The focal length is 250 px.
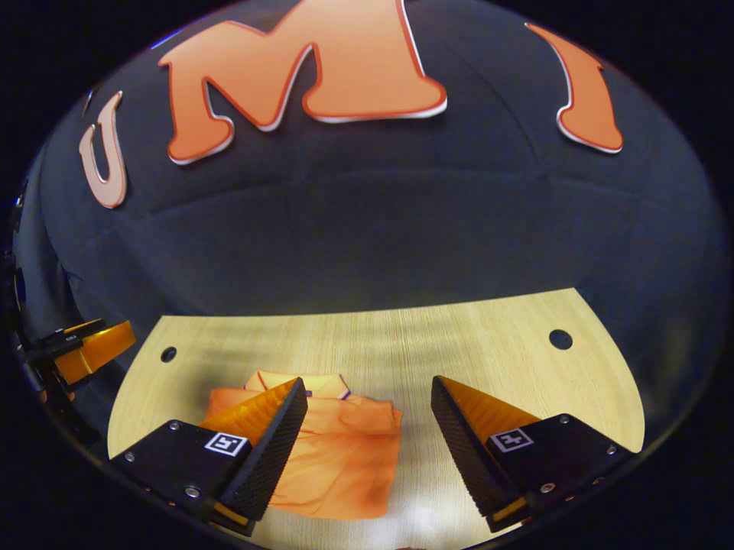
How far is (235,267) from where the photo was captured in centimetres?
39.7

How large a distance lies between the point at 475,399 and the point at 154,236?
53.9 centimetres

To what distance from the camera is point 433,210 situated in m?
0.30

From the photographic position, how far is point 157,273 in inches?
15.94

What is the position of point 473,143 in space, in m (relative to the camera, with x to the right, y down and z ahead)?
(0.123, -0.172, 0.225)

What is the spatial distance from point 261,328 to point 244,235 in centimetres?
23.9

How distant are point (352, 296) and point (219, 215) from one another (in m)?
0.28

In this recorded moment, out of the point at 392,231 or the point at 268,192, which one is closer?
the point at 268,192

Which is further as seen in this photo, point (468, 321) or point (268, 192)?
point (468, 321)

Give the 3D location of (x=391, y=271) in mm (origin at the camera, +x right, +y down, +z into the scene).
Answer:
(40, -6, 393)

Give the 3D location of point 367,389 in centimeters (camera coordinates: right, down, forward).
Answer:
(0.1, 19.5, 33.6)

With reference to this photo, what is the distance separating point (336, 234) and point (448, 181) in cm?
17.2

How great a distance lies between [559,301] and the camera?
414mm

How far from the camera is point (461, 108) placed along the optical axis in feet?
0.63

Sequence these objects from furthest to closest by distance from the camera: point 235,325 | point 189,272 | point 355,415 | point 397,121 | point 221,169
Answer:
point 235,325 → point 189,272 → point 355,415 → point 221,169 → point 397,121

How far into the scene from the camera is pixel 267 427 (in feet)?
0.27

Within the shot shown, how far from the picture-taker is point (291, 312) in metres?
0.49

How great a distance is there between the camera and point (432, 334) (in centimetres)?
41.4

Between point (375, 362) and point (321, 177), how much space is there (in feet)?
1.06

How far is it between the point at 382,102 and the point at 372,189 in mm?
125

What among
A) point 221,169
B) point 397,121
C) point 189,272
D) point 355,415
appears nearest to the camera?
point 397,121

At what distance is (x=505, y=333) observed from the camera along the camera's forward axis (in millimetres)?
383

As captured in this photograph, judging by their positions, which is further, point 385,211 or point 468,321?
point 468,321
